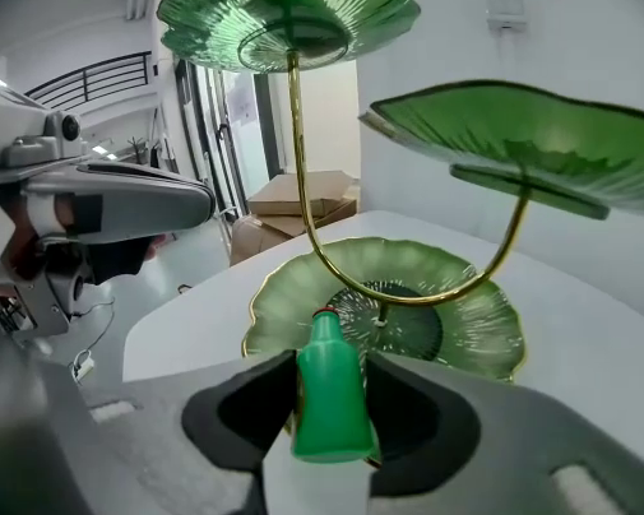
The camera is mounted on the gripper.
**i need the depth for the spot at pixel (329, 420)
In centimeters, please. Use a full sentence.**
The estimated depth of the spot at pixel (329, 420) from the camera is 8.1 centimeters.

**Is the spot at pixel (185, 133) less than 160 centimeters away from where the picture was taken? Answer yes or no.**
No

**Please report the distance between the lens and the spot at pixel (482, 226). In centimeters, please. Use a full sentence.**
The spot at pixel (482, 226) lies at roughly 37.6 centimeters from the camera.

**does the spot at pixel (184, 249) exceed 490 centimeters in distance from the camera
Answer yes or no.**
No

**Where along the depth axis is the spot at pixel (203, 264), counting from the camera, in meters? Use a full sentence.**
The spot at pixel (203, 264) appears at a camera distance of 1.820 meters.

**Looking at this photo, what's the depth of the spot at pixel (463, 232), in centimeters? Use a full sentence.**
The spot at pixel (463, 232) sits 41.3 centimeters from the camera.

